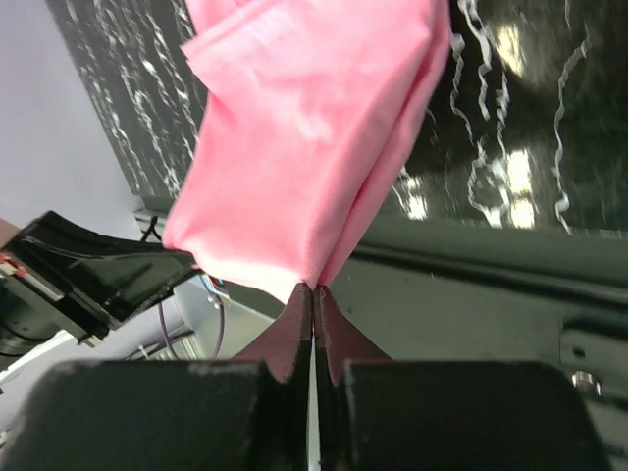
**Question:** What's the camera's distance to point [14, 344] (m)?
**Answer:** 0.292

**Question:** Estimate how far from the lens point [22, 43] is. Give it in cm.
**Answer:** 65.3

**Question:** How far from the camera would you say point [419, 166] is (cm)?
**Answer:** 24.4

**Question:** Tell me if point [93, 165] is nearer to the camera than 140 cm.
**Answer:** yes

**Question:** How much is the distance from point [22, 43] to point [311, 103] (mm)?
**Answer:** 669

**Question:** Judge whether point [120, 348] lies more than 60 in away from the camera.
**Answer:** no

